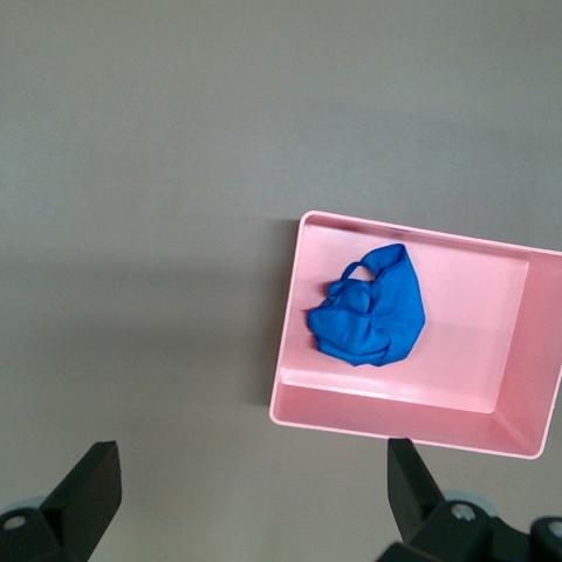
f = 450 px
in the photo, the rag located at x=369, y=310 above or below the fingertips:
Above.
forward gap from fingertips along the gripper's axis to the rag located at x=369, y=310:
0.394 m.
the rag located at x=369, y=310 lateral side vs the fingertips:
Right.
